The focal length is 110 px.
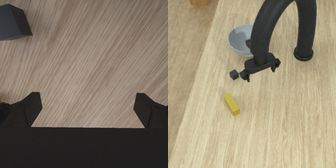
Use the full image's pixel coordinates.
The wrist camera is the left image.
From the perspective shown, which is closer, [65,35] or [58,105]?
[65,35]

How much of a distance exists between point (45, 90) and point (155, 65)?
0.175 meters

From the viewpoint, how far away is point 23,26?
13.1 centimetres

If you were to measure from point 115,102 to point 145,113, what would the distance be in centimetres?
9.2

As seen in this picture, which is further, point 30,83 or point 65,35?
point 30,83

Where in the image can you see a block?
(7, 22)

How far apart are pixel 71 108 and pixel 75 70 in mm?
70

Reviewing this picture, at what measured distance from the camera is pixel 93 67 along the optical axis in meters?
0.167

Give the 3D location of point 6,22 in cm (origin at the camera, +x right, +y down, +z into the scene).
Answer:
(-8.0, -6.4, 11.9)

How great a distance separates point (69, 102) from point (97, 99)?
0.047 metres

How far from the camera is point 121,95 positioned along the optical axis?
187 mm

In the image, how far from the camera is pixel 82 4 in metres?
0.136

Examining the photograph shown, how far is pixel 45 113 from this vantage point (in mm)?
200

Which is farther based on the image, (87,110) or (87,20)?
(87,110)

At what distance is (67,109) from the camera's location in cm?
19.6

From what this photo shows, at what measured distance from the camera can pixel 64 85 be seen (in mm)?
179

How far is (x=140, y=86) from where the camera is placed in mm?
180

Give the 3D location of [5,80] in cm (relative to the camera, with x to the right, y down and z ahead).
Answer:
(-12.1, -0.5, 17.5)
